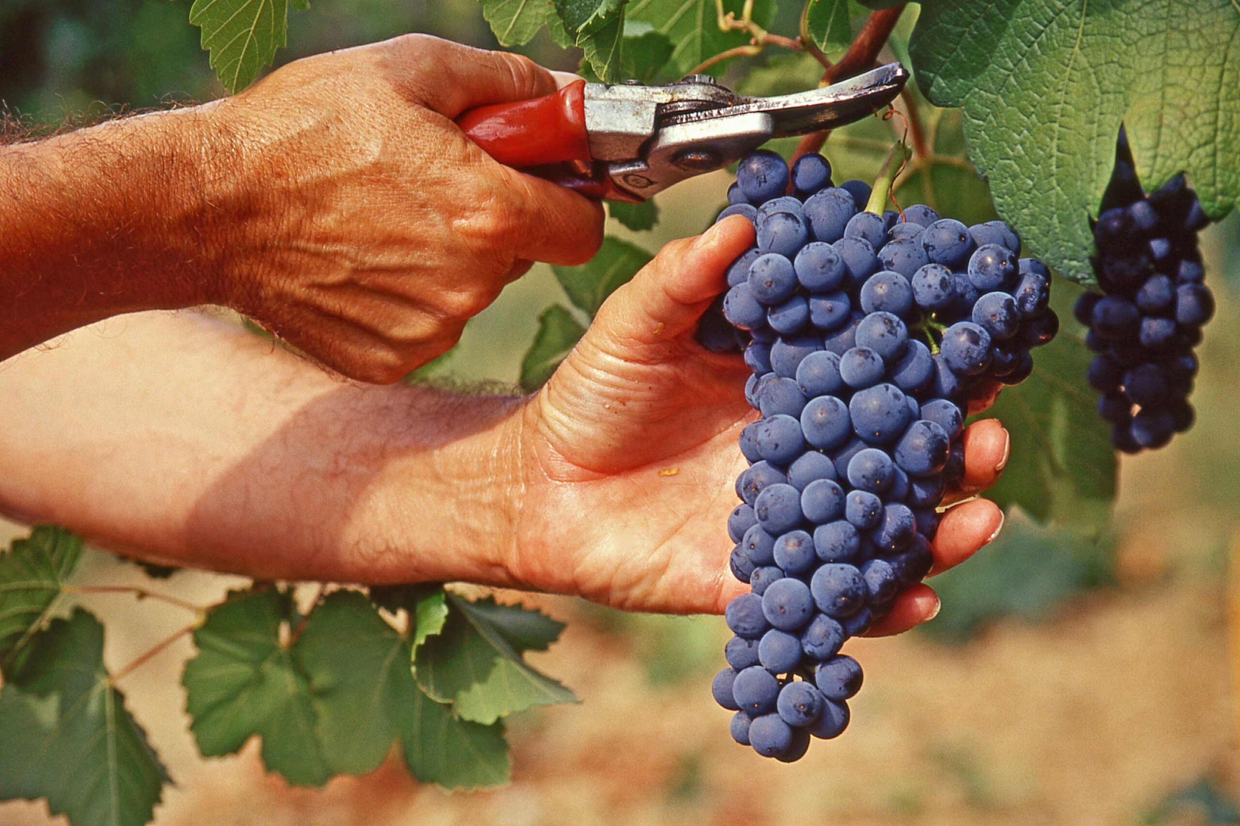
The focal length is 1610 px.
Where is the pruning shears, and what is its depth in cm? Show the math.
Pixel: (658, 127)
Endpoints: (480, 145), (900, 89)
Span in the image = √((900 − 480)² + (145 − 89)²) = 424 px
True span ≈ 14.2 cm
Depth = focal length × true span ÷ span in the image = 1610 × 14.2 ÷ 424 = 53.9 cm
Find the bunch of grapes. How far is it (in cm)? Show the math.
Pixel: (852, 420)
Endpoints: (778, 757), (902, 146)
Span in the image = √((902 − 778)² + (757 − 146)²) = 623 px
True span ≈ 18.5 cm
Depth = focal length × true span ÷ span in the image = 1610 × 18.5 ÷ 623 = 47.8 cm
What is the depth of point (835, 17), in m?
0.55
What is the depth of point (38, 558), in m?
0.70
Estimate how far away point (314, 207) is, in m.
0.56
